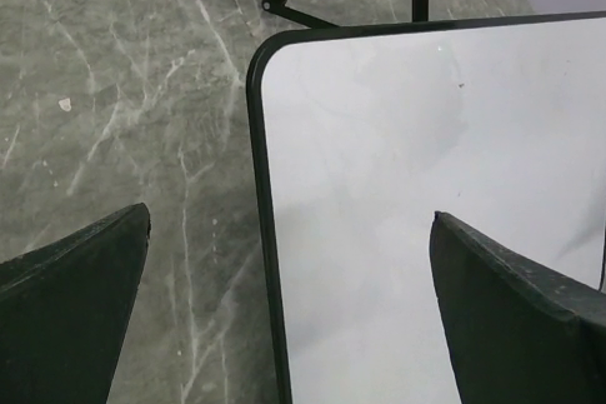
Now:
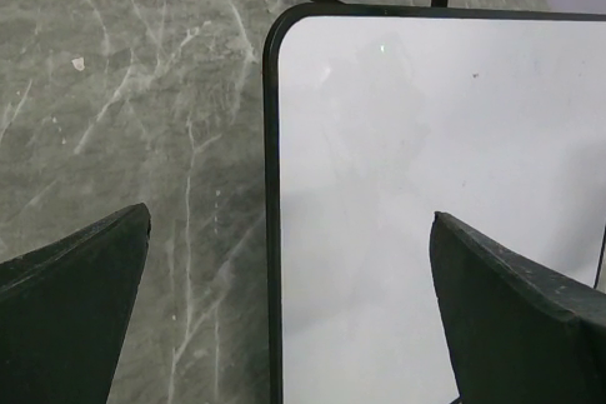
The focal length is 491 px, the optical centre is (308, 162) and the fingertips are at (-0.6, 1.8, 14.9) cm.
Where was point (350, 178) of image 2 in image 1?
[345, 191]
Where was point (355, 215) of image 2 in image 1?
[353, 232]
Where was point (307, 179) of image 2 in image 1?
[300, 194]
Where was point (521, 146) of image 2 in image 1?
[514, 151]
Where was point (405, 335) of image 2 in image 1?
[415, 350]
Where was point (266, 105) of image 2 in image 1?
[252, 127]
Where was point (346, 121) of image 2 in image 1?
[336, 138]
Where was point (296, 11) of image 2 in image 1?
[277, 41]
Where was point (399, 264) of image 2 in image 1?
[403, 276]
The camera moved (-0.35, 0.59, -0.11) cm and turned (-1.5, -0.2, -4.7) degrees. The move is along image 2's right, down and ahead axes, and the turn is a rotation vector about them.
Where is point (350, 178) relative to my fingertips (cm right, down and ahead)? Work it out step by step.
Same point in image 1: (345, 191)
Lens distortion: small
Corrected for the turn = (345, 191) rotated by (1.5, 0.2, 4.7) degrees = (345, 181)
Shift in x = 345 - 350 = -5 px, too small to triangulate
Depth by eye ~ 25.7 cm
Right of the camera = (x - centre x) * depth / focal length = (350 - 308) * 25.7 / 491 = 2.2 cm
Down from the camera = (y - centre y) * depth / focal length = (178 - 162) * 25.7 / 491 = 0.8 cm
Offset = (right, down, depth) - fingertips = (2.2, 0.8, 25.7) - (-0.6, 1.8, 14.9) = (2.8, -1.0, 10.8) cm
Between the fingers? no
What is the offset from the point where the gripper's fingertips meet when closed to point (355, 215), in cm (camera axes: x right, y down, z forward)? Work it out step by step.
Same point in image 1: (353, 232)
Lens distortion: small
Corrected for the turn = (353, 232) rotated by (1.5, 0.2, 4.7) degrees = (349, 222)
Shift in y = 222 - 215 = 7 px, too small to triangulate
Depth by eye ~ 26.5 cm
Right of the camera = (x - centre x) * depth / focal length = (355 - 308) * 26.5 / 491 = 2.5 cm
Down from the camera = (y - centre y) * depth / focal length = (215 - 162) * 26.5 / 491 = 2.9 cm
Offset = (right, down, depth) - fingertips = (2.5, 2.9, 26.5) - (-0.6, 1.8, 14.9) = (3.1, 1.1, 11.6) cm
Between the fingers? no
